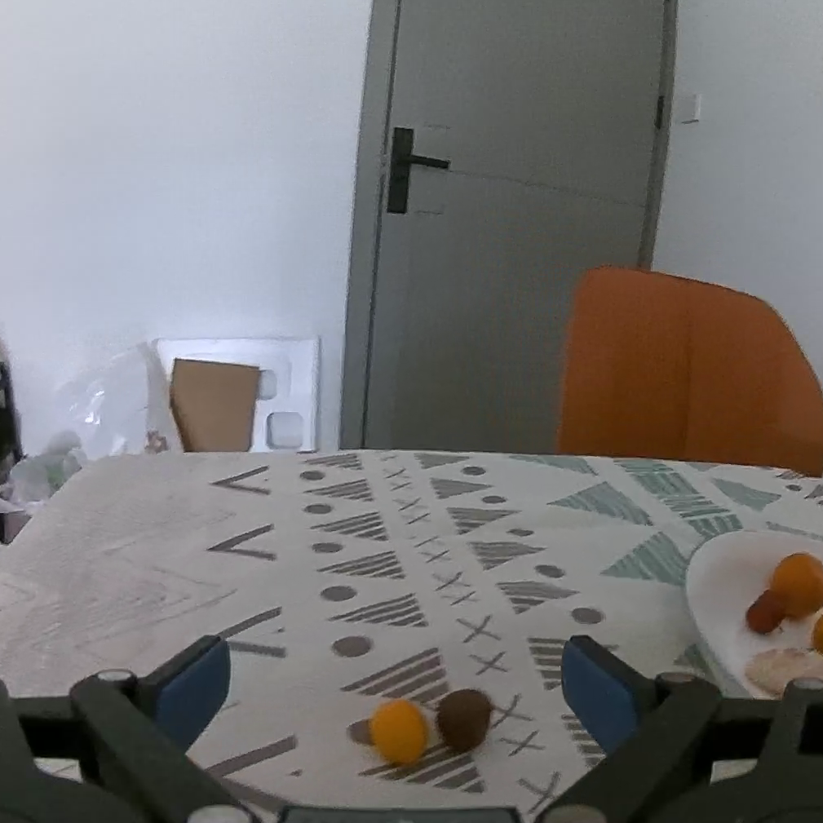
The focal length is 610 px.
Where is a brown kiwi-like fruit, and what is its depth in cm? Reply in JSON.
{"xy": [464, 717], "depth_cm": 23.7}
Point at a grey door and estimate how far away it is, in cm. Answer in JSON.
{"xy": [511, 201], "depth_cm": 150.7}
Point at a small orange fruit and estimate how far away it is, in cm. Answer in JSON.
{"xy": [399, 729], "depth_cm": 22.9}
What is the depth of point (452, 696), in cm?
24.4
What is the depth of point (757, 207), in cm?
114.0
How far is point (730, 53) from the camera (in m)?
1.080
